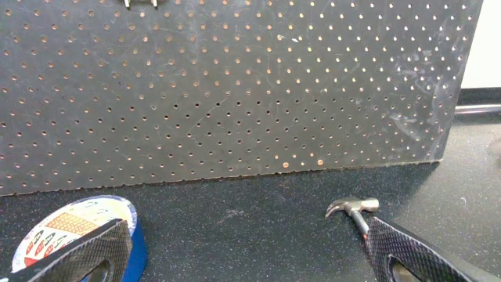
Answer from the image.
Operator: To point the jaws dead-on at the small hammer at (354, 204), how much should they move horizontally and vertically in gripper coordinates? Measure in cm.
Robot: Right 12.0 centimeters and down 13.1 centimeters.
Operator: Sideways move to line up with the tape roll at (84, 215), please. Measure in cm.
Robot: Left 15.9 centimeters.
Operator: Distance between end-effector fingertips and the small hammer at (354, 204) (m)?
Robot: 0.237 meters.
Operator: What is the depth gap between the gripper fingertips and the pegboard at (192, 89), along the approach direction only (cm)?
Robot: 22.6 centimeters.
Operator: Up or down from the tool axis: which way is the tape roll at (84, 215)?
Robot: Down.
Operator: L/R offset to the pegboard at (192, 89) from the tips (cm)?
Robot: Left 7.3 centimeters.
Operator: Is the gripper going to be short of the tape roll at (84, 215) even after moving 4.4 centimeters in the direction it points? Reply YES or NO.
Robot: YES.
